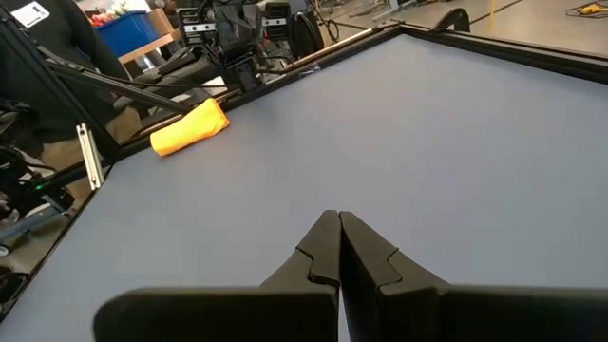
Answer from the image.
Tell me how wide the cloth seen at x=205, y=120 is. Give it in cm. 5.8 cm or so.
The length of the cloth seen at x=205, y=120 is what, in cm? My estimate is 16.0 cm.
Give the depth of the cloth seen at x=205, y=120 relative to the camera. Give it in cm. 62.9 cm, roughly.
